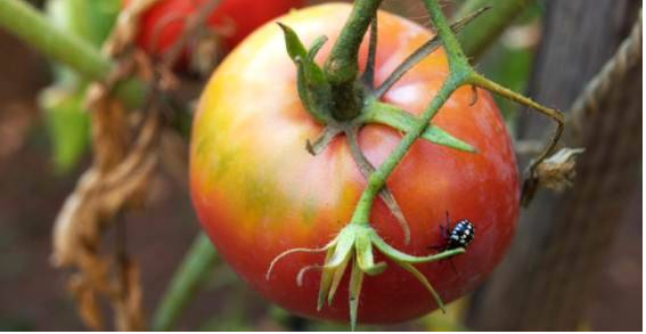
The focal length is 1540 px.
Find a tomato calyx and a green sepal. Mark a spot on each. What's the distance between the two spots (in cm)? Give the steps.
Tomato calyx: at (361, 263), depth ~ 31.9 cm
Green sepal: at (409, 123), depth ~ 33.9 cm
Gap across the image ~ 3.2 cm
Depth gap = 33.9 - 31.9 = 2.0 cm
Straight-line distance = sqrt(gap across the image**2 + depth gap**2) = sqrt(3.2**2 + 2.0**2) = 3.8 cm
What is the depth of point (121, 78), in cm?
48.1
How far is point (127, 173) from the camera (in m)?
0.49
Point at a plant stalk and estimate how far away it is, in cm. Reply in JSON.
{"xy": [185, 283], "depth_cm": 52.5}
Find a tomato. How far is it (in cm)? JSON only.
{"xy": [329, 184], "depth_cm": 34.1}
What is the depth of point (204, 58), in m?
0.50
